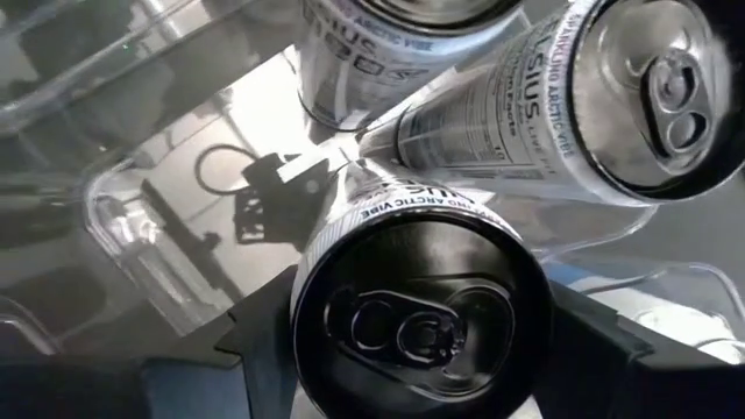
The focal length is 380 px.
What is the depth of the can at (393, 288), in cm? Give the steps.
Physical span ≈ 5.6 cm
Opposite edges: (293, 289), (548, 287)
Span in the image = √((548 - 293)² + (289 - 287)²) = 255 px
Depth = focal length × physical span / span in the image = 380 × 5.6 / 255 = 8.3 cm
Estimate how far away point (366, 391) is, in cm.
8.5
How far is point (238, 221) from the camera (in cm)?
22.7
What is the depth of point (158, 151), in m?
0.214
